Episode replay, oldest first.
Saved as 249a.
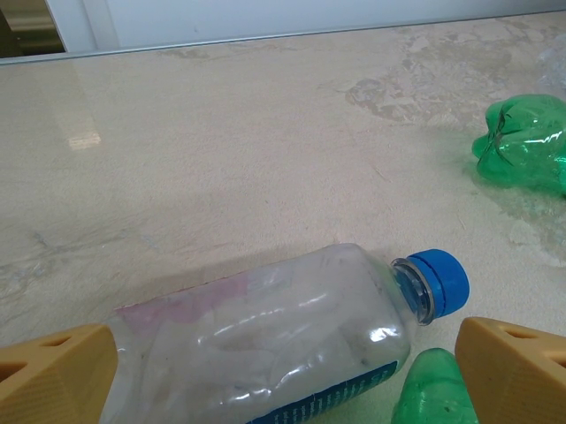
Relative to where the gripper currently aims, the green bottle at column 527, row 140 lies 157 mm to the right and 16 mm up.
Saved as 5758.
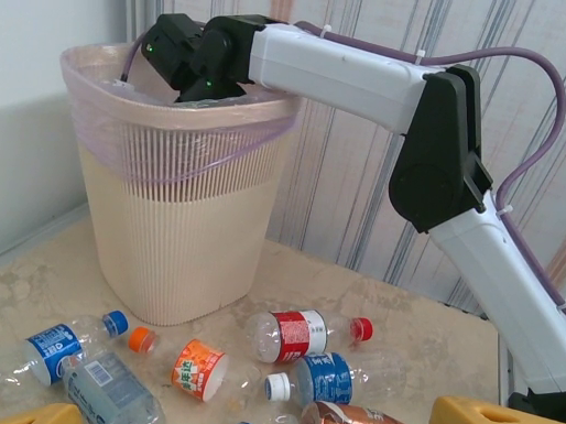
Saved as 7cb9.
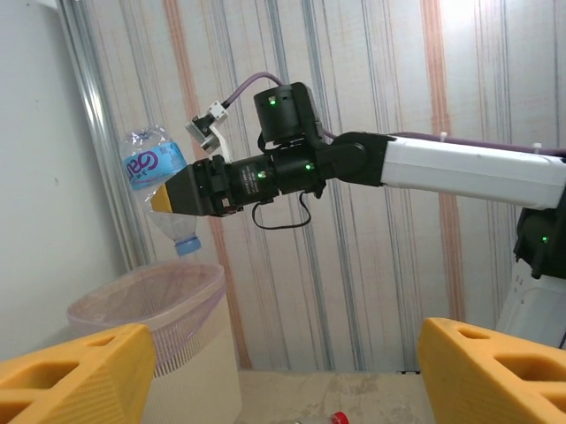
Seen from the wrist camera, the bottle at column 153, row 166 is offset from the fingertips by 163 mm to the left.
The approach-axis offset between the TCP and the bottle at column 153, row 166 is 346 mm.
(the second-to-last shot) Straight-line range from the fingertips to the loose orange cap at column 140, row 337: 436 mm.
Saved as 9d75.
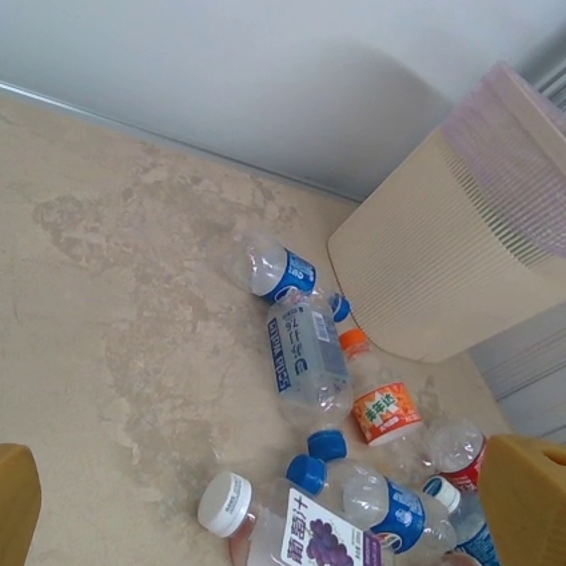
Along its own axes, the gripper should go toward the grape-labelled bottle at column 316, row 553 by 44 mm to the right and 260 mm down.
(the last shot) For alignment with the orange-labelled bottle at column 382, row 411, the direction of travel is right.
